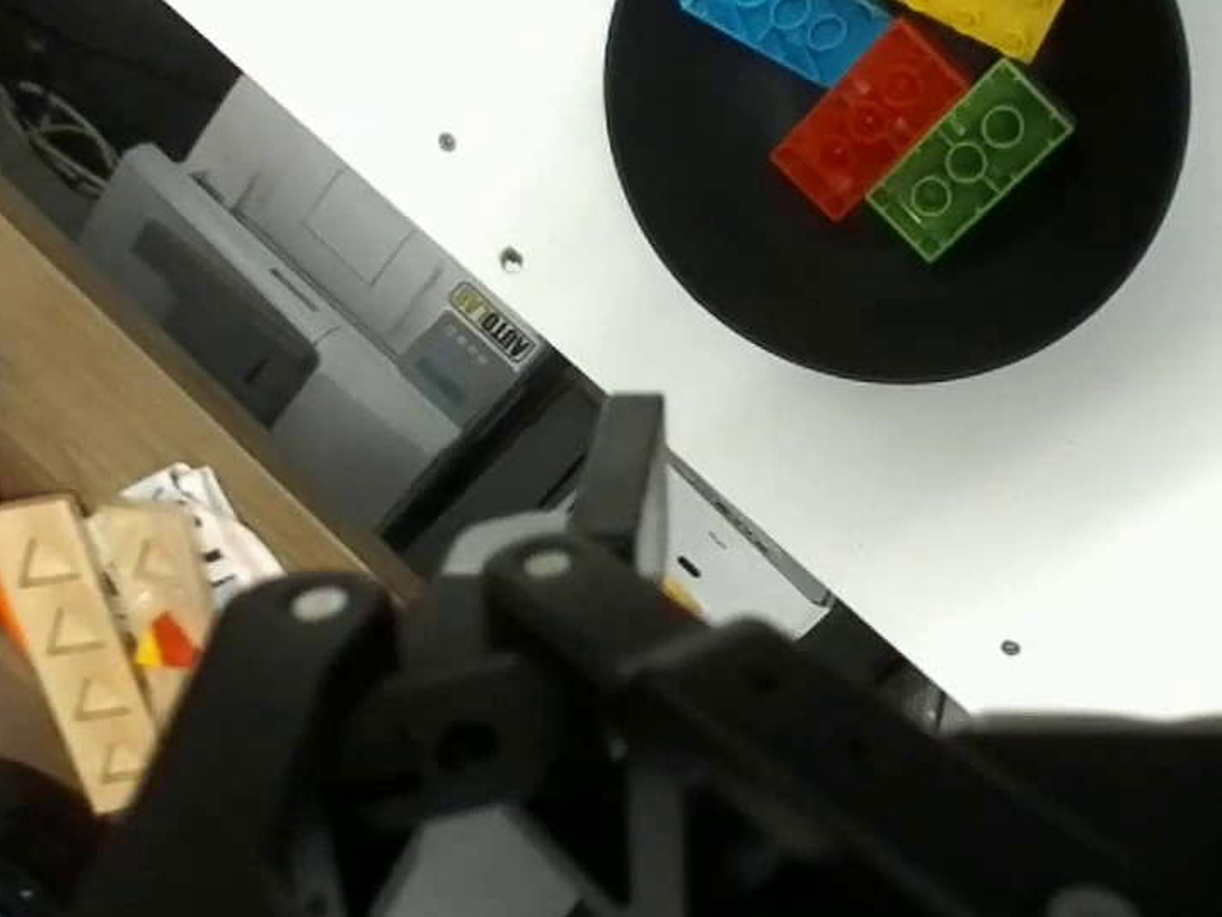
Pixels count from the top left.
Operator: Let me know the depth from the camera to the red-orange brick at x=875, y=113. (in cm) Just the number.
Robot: 40.5
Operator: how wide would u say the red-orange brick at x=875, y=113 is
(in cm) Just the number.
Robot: 3.1
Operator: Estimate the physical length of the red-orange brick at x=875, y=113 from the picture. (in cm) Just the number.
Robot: 6.6
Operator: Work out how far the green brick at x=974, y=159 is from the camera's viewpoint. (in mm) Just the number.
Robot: 392
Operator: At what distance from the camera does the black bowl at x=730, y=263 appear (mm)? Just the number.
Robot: 412
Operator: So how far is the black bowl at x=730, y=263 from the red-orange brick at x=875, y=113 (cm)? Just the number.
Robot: 6.8
